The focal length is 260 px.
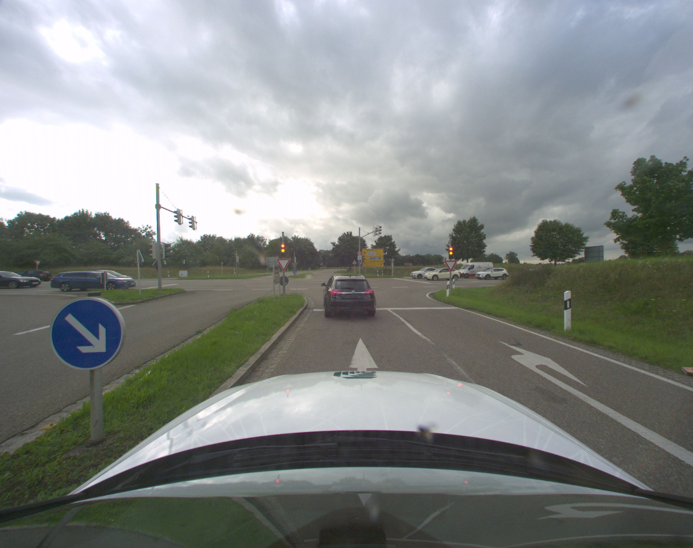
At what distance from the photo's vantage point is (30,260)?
40986mm

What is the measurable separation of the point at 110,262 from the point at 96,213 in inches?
482

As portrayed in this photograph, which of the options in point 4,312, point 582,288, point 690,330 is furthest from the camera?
point 4,312

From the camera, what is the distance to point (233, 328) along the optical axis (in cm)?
656

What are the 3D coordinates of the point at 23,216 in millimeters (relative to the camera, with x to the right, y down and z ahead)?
(-60985, -10195, 48278)

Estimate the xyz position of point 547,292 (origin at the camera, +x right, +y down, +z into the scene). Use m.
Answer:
(8.77, 0.89, 11.56)

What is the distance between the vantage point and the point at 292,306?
33.3 ft

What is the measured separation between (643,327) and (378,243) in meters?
51.3

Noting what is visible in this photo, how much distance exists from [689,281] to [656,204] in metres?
8.88

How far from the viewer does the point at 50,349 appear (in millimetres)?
5885

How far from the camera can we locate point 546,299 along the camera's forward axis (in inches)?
440

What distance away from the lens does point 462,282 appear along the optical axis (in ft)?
95.0

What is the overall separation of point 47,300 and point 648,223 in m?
33.7

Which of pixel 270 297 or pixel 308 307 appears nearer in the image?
pixel 308 307

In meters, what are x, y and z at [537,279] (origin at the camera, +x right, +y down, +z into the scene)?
(9.33, 0.35, 12.98)

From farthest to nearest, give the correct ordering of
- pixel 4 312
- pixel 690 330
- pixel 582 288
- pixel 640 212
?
pixel 640 212 > pixel 4 312 > pixel 582 288 > pixel 690 330

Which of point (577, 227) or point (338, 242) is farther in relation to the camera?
point (338, 242)

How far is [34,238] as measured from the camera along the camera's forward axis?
4105 centimetres

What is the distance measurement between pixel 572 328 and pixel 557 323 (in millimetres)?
794

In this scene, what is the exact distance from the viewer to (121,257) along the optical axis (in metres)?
50.9

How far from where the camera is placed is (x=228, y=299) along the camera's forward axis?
14.9 m

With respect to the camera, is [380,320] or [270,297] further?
[270,297]

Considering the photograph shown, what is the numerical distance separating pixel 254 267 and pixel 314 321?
64.2m
